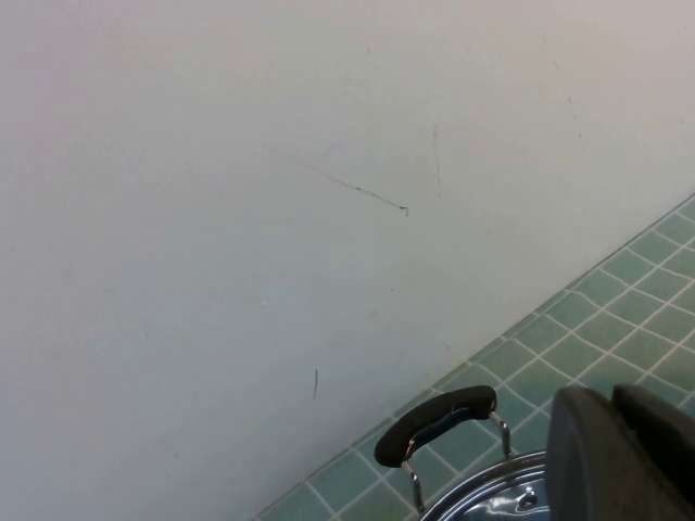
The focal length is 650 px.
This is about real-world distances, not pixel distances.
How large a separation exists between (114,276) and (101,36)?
133mm

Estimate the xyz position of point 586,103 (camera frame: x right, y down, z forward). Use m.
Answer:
(0.211, -0.143, 0.572)

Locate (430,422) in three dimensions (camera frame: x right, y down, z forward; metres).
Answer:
(0.050, 0.089, 0.378)

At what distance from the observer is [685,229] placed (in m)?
0.740

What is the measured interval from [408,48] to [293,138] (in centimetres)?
10.1

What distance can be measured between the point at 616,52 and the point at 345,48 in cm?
28.5

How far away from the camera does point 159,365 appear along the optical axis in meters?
0.424

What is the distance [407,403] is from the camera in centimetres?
59.5

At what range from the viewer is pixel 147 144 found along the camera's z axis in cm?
36.2

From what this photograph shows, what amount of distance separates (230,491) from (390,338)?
17.4 cm

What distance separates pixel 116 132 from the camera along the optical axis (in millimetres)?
350

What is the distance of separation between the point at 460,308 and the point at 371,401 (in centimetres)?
11.5

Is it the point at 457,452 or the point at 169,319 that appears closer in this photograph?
the point at 169,319

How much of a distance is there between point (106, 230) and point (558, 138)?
1.272 feet

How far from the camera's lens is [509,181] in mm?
557

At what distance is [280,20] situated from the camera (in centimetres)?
37.7

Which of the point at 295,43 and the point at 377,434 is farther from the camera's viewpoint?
the point at 377,434

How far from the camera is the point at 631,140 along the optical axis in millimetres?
640

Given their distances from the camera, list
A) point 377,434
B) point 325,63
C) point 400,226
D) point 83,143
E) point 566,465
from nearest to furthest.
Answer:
point 566,465 < point 83,143 < point 325,63 < point 400,226 < point 377,434

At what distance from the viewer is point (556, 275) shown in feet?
2.165

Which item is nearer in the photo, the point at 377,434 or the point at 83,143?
the point at 83,143

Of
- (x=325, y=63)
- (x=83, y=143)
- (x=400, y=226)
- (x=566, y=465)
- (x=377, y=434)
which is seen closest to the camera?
(x=566, y=465)

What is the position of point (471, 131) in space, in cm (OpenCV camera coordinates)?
(9.9, -10.6, 50.6)
